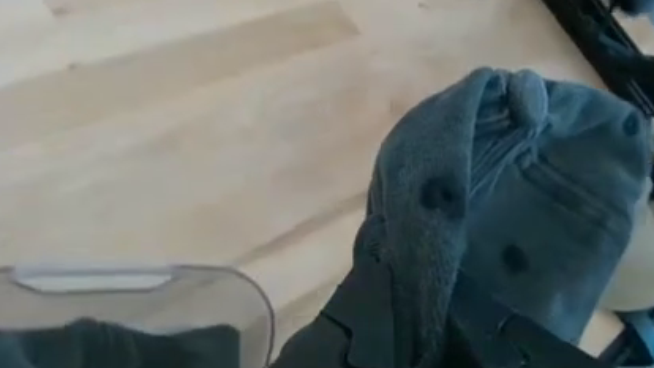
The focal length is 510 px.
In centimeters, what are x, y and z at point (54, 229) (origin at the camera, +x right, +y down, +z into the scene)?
(-18.4, 3.1, 35.1)

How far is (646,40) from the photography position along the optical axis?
659 mm

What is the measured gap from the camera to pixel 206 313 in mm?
363

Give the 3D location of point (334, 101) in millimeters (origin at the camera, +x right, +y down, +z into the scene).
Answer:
(7, -75, 466)

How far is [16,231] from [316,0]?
1.081 ft

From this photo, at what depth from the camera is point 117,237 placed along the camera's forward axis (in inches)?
14.28

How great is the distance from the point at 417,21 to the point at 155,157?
1.023 ft

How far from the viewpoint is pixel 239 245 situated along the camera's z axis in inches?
15.32

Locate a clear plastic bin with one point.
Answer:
(59, 313)

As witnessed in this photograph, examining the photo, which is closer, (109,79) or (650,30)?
(109,79)

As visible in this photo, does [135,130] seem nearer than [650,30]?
Yes

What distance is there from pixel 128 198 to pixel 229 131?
0.312ft

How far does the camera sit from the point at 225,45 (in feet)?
1.474

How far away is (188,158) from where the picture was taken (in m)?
0.401

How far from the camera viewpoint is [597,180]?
0.136 meters

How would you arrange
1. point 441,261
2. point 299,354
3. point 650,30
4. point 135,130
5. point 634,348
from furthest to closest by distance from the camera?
point 650,30 → point 634,348 → point 135,130 → point 441,261 → point 299,354

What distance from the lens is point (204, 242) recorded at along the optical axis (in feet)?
1.250
